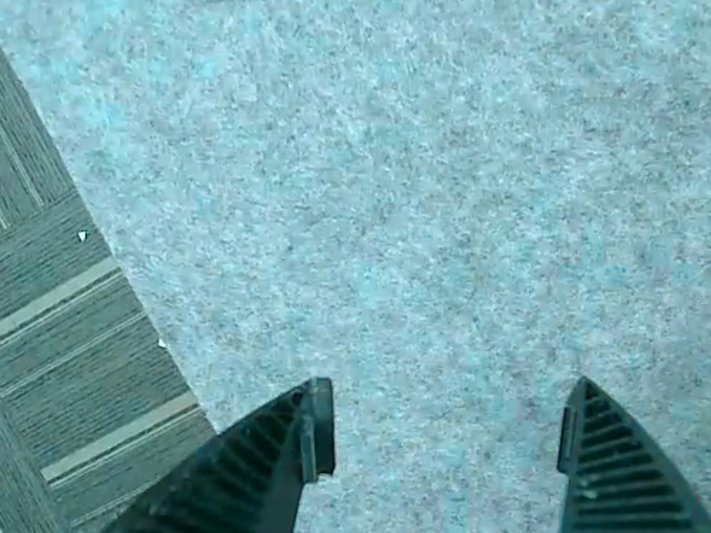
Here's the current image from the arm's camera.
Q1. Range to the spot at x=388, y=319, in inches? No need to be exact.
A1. ~8 inches

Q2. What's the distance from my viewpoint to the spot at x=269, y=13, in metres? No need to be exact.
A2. ~0.19 metres

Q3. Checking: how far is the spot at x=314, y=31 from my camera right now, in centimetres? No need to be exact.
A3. ~19 centimetres

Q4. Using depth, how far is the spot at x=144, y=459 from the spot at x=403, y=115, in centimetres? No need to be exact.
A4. ~89 centimetres

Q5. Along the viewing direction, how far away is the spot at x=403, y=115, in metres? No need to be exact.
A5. ~0.19 metres

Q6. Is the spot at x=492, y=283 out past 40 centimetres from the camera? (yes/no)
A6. No

